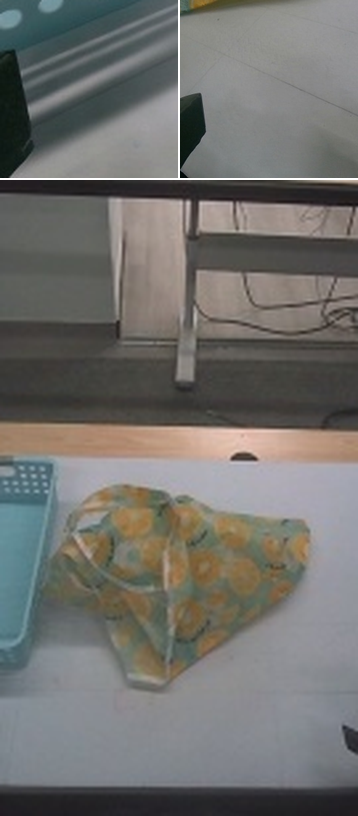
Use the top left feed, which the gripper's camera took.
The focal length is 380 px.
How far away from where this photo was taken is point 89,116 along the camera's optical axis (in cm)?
13.7

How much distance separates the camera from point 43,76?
146 millimetres

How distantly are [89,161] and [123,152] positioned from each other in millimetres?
12

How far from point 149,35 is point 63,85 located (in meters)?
0.04

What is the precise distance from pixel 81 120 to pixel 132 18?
0.158ft

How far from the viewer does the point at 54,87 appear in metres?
0.14

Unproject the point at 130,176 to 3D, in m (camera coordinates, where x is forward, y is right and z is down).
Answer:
(0.126, 0.014, 0.030)

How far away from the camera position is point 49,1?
0.435 feet

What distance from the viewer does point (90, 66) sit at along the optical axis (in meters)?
0.15

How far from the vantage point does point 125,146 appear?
0.429 feet

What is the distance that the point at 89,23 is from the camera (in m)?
0.15

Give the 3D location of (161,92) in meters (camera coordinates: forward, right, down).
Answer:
(0.138, 0.027, 0.001)

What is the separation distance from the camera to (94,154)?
0.428 ft

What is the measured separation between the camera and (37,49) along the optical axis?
151 millimetres

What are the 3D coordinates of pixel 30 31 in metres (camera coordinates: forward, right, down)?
(0.143, -0.020, -0.020)
